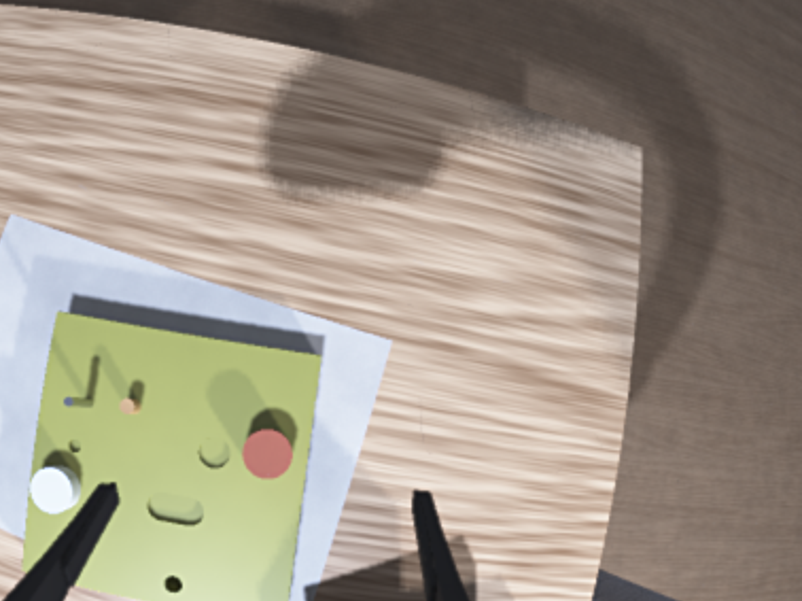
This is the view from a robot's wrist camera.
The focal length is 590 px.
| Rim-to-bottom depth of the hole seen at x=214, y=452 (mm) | 3 |
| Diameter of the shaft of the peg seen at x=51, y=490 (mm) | 27 |
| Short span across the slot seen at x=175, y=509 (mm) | 18 |
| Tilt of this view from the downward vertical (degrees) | 16 |
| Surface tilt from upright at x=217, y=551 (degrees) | 90 |
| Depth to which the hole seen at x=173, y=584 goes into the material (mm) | 16 |
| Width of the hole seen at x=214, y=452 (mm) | 19 |
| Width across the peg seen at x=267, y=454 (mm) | 28 |
